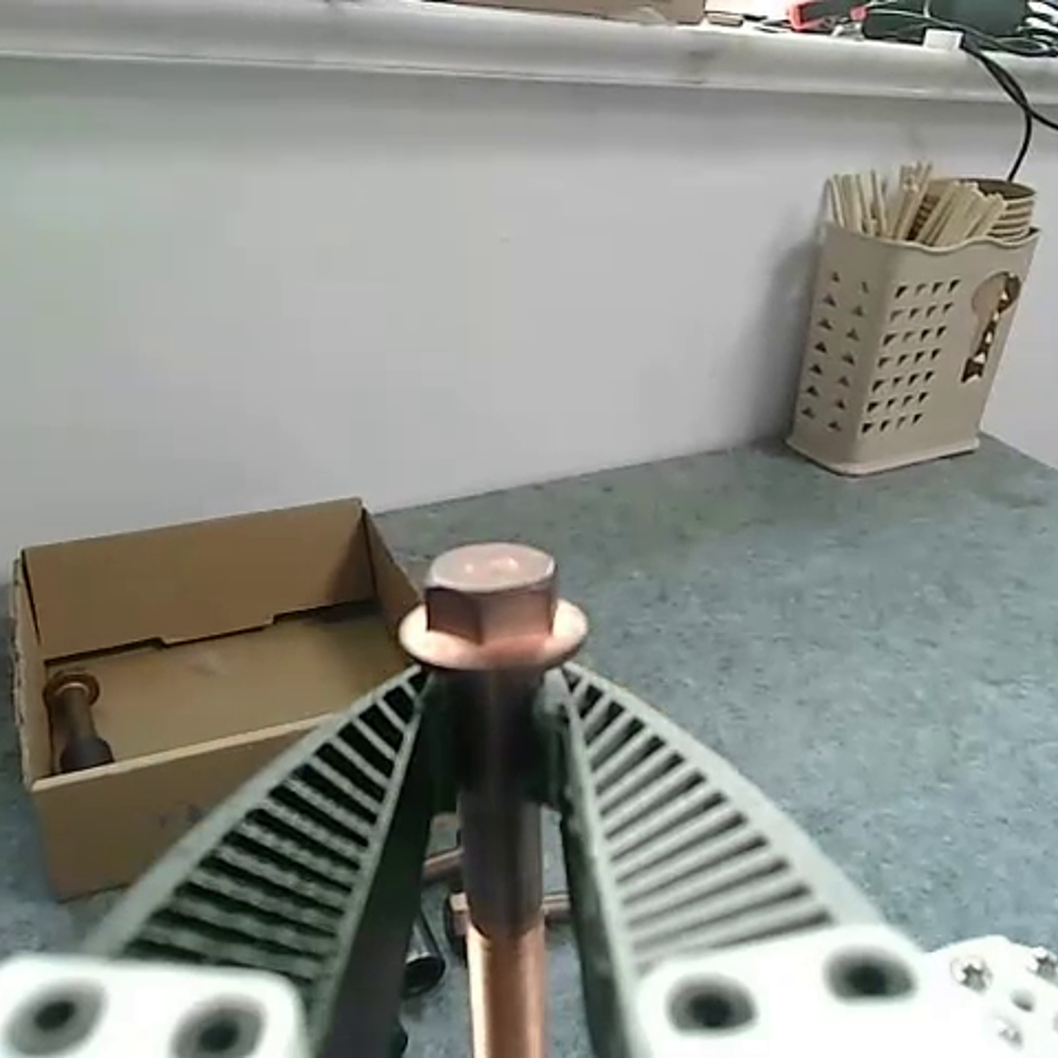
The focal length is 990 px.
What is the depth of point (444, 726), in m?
0.121
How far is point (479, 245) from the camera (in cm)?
54.1
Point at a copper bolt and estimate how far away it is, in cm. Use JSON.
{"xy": [492, 629], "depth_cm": 11.7}
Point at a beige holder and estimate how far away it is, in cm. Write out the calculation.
Position in the image: (909, 331)
Edge pixels: (890, 466), (928, 247)
Apparent size = √((928 − 890)² + (466 − 247)²) = 222 px
True size ≈ 15.4 cm
Depth = focal length × true size ÷ apparent size = 990 × 15.4 ÷ 222 = 68.7 cm
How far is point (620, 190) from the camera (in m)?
0.570
